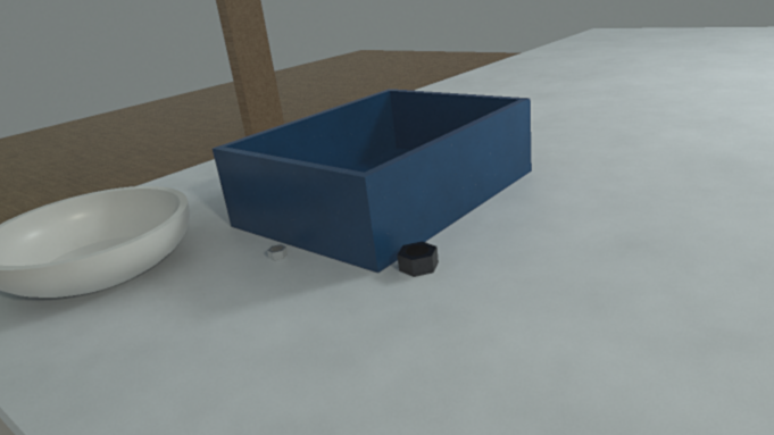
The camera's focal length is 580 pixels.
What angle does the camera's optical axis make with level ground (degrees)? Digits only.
23
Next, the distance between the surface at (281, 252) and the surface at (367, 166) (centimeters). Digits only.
14.5
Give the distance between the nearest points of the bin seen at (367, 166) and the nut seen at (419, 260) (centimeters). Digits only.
0.4
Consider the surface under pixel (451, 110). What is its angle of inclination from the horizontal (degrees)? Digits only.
90
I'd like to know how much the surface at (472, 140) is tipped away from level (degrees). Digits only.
90
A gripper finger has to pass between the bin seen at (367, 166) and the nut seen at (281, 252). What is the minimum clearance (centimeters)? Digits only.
0.8
